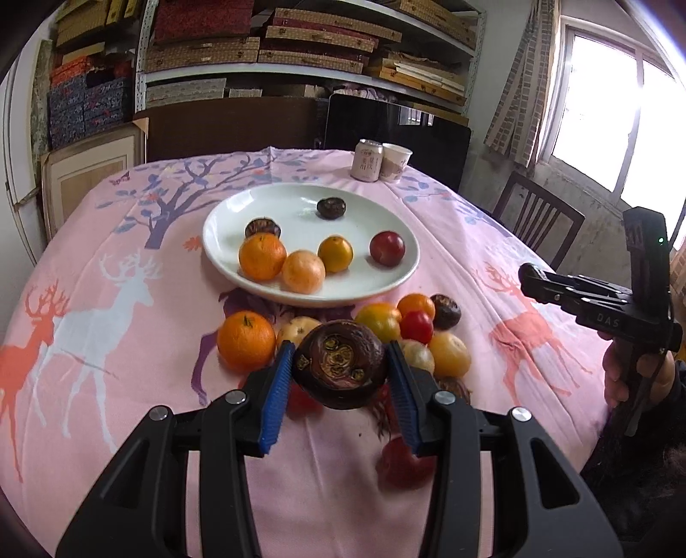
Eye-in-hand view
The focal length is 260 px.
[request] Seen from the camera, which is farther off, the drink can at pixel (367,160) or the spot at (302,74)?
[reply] spot at (302,74)
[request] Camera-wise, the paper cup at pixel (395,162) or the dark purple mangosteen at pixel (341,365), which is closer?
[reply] dark purple mangosteen
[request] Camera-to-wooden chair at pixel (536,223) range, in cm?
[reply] 80.4
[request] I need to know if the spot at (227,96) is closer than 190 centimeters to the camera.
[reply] yes
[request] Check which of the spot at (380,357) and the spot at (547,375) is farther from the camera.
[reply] spot at (547,375)
